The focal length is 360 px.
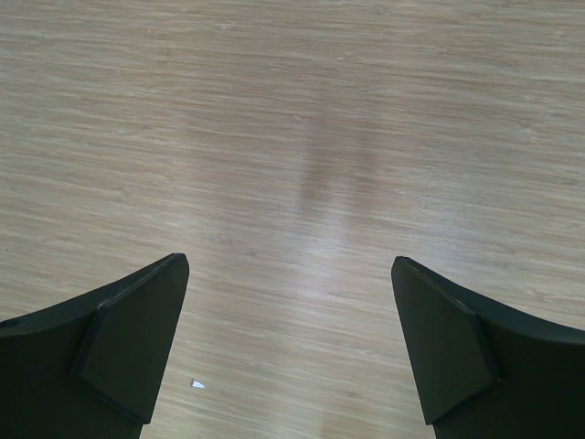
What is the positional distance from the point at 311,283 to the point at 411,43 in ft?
0.697

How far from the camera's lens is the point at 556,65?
0.840 ft

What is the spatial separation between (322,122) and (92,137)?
222 millimetres

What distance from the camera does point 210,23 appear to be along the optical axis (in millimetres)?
301

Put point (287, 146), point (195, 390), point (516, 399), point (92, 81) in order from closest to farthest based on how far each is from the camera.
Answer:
1. point (516, 399)
2. point (287, 146)
3. point (92, 81)
4. point (195, 390)

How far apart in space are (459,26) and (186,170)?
0.252m

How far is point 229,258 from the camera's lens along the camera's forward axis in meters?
0.335

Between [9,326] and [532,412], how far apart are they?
0.103m

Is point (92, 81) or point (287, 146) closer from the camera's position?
point (287, 146)

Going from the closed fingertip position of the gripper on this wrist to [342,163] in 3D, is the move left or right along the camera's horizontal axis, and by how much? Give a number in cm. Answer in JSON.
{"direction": "right", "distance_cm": 4.3}

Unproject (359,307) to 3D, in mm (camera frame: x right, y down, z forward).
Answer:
(58, 79, 318)

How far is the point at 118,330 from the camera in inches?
3.67

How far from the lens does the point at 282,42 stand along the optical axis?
29.2 centimetres

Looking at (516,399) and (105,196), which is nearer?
(516,399)

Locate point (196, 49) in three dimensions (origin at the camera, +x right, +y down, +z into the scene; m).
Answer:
(-0.084, -0.146, 0.307)

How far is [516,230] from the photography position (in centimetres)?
28.1

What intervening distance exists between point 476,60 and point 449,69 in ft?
0.065

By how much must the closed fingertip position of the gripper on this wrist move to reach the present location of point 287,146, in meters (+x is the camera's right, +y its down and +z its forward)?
(-0.003, -0.080, 0.156)

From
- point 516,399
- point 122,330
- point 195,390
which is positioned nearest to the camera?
point 516,399

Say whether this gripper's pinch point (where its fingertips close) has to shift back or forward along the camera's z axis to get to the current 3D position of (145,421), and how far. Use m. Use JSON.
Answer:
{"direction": "back", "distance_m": 0.038}

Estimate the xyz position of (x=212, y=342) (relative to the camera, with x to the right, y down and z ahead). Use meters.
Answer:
(-0.081, 0.123, 0.355)

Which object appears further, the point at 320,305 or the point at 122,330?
the point at 320,305

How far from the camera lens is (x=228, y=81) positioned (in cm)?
30.6

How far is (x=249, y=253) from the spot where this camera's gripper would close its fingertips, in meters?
0.185

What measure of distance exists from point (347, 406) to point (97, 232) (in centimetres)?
30.0

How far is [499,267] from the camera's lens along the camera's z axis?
288mm

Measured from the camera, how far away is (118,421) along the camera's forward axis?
9.4 cm
